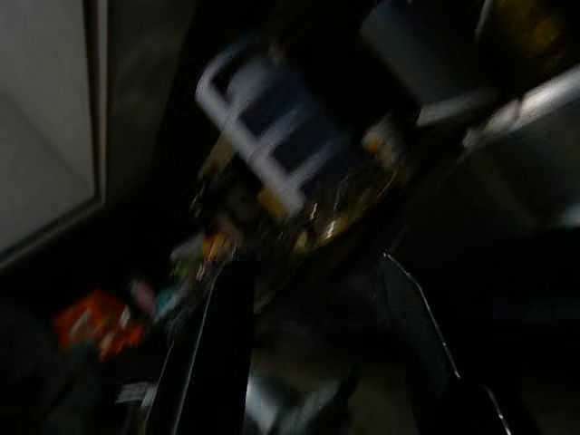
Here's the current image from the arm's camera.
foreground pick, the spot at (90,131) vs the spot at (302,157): The spot at (302,157).
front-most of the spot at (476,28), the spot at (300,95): The spot at (476,28).
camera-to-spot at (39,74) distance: 0.92 metres.
